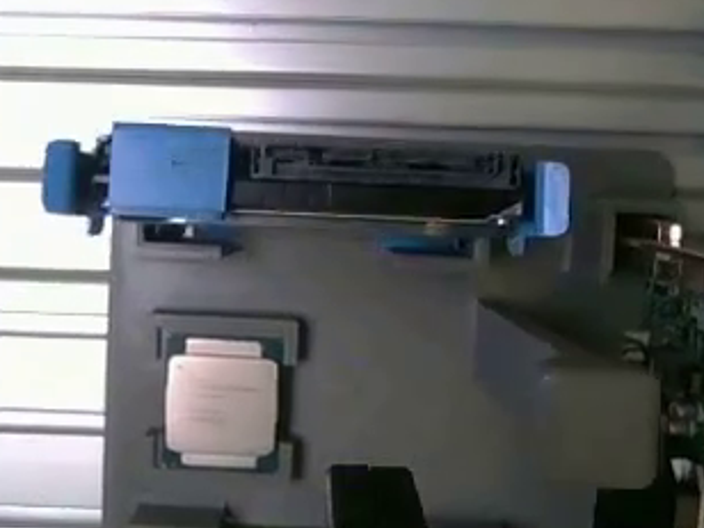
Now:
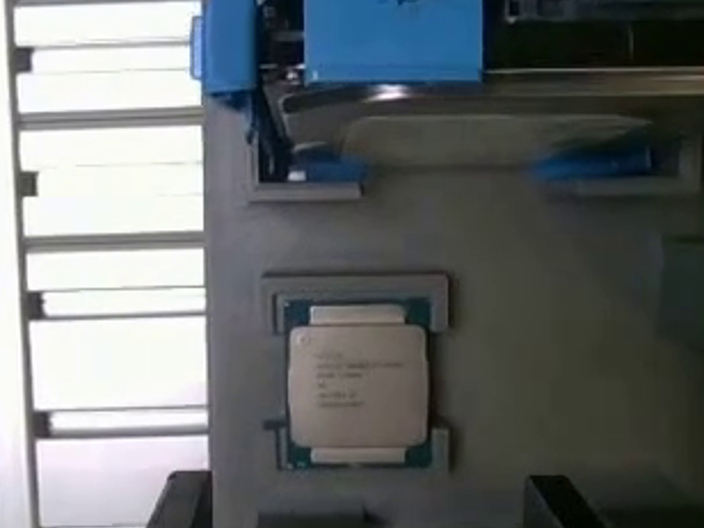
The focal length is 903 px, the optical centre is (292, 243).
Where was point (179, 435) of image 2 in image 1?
[82, 434]
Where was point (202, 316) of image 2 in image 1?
[104, 340]
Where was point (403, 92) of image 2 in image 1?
[182, 219]
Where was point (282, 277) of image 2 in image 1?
[167, 314]
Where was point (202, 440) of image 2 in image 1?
[99, 440]
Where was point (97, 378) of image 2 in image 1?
[18, 384]
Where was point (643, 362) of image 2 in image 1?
[457, 400]
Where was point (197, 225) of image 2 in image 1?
[105, 266]
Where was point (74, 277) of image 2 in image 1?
[8, 301]
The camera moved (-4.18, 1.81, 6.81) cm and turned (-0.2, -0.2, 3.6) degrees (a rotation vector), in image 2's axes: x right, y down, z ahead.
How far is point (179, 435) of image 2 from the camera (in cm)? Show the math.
Match in image 1: (82, 434)
Lens distortion: small
Without the rotation = (82, 434) rotated by (0.2, 0.2, -3.6) degrees = (98, 443)
Parallax in x = 98 - 179 = -81 px
Pixels from centre = 98 - 292 = -194 px
Depth = (focal length · move right - pixels from centre · move ahead) / parallax = (903 · (-4.18) - (-194) · 6.81) / (-81) = (-3774.54 - (-1321.14)) / (-81) = -2453.4 / (-81) = 30.3 cm
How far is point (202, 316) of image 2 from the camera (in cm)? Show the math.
Match in image 1: (104, 340)
Lens distortion: small
Without the rotation = (104, 340) rotated by (0.2, 0.2, -3.6) degrees = (114, 348)
Parallax in x = 114 - 202 = -88 px
Pixels from centre = 114 - 292 = -178 px
Depth = (focal length · move right - pixels from centre · move ahead) / parallax = (903 · (-4.18) - (-178) · 6.81) / (-88) = (-3774.54 - (-1212.18)) / (-88) = -2562.36 / (-88) = 29.1 cm
